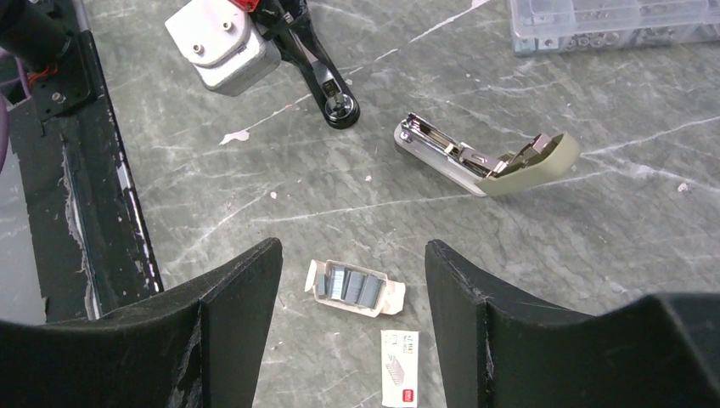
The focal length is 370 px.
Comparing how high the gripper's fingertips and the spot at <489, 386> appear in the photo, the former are higher.
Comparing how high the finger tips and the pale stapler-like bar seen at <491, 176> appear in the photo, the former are lower.
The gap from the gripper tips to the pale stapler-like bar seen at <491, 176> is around 0.180 metres.
